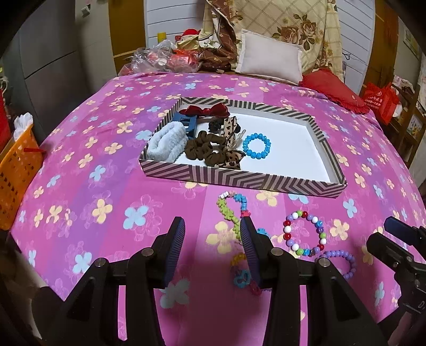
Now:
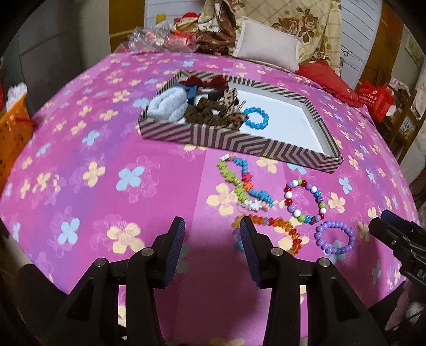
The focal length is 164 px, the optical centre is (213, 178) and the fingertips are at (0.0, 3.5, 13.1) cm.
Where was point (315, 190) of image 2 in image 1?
[316, 221]
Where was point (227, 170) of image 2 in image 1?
[226, 208]
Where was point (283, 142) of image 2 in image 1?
[282, 176]
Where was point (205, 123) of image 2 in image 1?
[204, 160]
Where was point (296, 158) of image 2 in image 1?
[297, 188]
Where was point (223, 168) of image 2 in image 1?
[223, 206]
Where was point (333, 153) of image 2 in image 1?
[337, 177]
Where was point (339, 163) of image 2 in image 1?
[342, 188]
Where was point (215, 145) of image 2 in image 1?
[215, 182]
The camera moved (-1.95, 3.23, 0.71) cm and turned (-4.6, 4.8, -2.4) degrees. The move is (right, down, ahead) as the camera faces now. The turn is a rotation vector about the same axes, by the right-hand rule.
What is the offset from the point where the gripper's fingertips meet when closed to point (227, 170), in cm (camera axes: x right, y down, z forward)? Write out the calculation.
Same point in image 1: (226, 208)
Lens distortion: small
Corrected for the turn = (226, 208) rotated by (4.6, -4.8, 2.4) degrees = (211, 195)
Shift in y = 195 - 170 = 25 px
Pixels from centre = 195 - 178 = 17 px
Depth = (focal length * move down - pixels from centre * move ahead) / shift = (164 * 3.23 - 17 * 0.71) / 25 = (529.72 - 12.07) / 25 = 517.65 / 25 = 20.7 cm
Right of the camera = (x - centre x) * depth / focal length = (227 - 213) * 20.7 / 164 = 1.8 cm
Down from the camera = (y - centre y) * depth / focal length = (170 - 178) * 20.7 / 164 = -1.0 cm
Offset = (right, down, depth) - fingertips = (1.8, -1.0, 20.7) - (0.0, 3.5, 13.1) = (1.8, -4.5, 7.6) cm
Between the fingers? no
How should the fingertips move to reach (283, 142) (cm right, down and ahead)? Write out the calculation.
Same point in image 1: (282, 176)
Lens distortion: too large to triangulate
Estimated depth ~ 20.1 cm
Right of the camera ~ 9.4 cm
Down from the camera ~ -4.9 cm
Offset = (right, down, depth) - fingertips = (9.4, -4.9, 20.1) - (0.0, 3.5, 13.1) = (9.4, -8.4, 7.0) cm
Between the fingers? no
